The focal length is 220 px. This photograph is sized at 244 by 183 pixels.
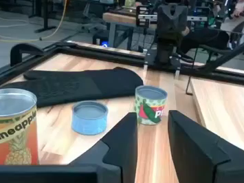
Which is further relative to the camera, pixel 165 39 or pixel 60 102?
pixel 165 39

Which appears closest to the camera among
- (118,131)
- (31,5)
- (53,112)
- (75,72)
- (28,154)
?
(118,131)

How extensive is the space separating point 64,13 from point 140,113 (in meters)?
3.84

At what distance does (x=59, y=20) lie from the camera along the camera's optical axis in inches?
168.34

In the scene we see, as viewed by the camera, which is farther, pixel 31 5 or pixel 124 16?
pixel 31 5

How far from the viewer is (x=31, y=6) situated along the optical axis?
172.56 inches

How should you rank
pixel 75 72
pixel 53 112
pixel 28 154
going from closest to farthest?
pixel 28 154 < pixel 53 112 < pixel 75 72

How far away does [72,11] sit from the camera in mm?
3889

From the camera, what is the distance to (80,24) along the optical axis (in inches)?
161.86

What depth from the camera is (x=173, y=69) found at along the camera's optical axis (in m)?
0.74

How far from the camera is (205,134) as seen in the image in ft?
0.25

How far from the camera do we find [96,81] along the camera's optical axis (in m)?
0.56

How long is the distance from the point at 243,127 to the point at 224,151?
18.69 inches

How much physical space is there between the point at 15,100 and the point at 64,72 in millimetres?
330

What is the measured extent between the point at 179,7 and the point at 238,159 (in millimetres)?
525

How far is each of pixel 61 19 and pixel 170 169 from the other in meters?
4.14

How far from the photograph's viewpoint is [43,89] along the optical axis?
48.9 cm

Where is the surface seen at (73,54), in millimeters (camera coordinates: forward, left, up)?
(791, 173, 131)

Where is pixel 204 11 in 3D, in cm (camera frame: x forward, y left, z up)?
(55.2, -21.1, 20.3)

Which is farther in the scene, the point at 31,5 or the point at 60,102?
the point at 31,5

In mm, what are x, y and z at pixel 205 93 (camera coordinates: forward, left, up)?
(619, -234, -6)

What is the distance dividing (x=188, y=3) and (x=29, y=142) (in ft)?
1.62

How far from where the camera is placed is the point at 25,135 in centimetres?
26.5
